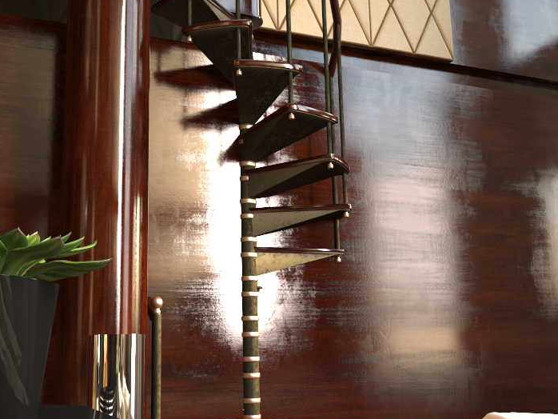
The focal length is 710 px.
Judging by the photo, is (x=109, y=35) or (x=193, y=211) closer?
(x=109, y=35)

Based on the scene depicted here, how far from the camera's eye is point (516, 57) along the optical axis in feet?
15.4

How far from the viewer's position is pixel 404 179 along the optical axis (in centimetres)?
343

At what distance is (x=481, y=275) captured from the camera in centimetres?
351

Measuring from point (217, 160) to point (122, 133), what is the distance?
0.62 meters

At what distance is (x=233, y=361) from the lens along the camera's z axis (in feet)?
9.58

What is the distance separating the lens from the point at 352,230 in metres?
3.26

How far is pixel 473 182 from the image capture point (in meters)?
3.60

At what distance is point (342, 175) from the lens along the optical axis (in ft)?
10.0

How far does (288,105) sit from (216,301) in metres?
0.86

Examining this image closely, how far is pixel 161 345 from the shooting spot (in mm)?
2815

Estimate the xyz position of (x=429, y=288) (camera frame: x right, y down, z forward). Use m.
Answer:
(0.72, 0.38, 3.37)

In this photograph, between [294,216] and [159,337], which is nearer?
[159,337]

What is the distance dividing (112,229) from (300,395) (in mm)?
1132

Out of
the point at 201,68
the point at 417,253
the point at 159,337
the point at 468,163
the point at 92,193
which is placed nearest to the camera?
the point at 92,193

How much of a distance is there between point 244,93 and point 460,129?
1.28 metres

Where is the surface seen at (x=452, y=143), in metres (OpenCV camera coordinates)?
(0.88, -0.34, 3.59)

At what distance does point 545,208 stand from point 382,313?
1184 mm

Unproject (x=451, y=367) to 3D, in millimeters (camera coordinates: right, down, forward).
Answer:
(814, 746, 3334)

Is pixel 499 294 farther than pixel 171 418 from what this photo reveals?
Yes

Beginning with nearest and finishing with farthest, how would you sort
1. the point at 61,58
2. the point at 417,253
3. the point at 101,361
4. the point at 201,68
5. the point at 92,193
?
the point at 101,361, the point at 92,193, the point at 61,58, the point at 201,68, the point at 417,253

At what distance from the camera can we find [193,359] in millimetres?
2856

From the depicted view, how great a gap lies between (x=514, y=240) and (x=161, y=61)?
1979 millimetres
